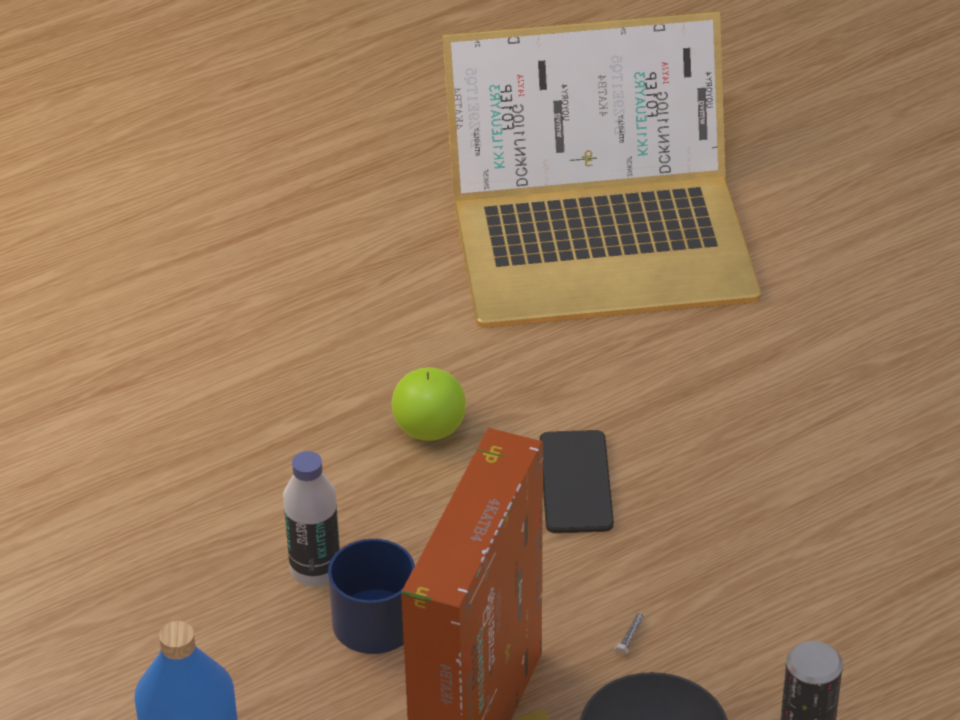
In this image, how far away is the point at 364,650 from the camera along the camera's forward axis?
2.70 meters

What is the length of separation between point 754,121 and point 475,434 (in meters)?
0.65

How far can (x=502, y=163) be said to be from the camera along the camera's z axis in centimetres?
319.8

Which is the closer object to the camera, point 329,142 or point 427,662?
point 427,662

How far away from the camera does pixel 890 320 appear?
3.06 metres

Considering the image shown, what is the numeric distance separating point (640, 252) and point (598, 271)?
0.06 meters

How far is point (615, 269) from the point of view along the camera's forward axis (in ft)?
10.21

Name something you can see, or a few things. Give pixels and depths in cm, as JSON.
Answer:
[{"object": "box", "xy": [479, 590], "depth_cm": 239.4}, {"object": "laptop", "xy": [593, 170], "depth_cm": 321.4}]

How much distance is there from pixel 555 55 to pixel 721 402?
0.49 m

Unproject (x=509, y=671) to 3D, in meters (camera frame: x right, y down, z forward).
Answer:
(0.028, 0.300, 2.578)

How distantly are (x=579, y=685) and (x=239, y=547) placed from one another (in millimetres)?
401

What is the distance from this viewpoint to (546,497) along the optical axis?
2.85 m

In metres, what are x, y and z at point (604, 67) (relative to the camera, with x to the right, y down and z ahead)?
(0.148, -0.347, 3.174)

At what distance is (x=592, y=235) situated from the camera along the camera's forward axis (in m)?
3.16

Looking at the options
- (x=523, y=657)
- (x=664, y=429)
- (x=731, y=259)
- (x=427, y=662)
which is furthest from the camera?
(x=731, y=259)

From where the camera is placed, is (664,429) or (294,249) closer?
(664,429)

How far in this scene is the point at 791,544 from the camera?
2.80 m

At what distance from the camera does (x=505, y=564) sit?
246.4cm
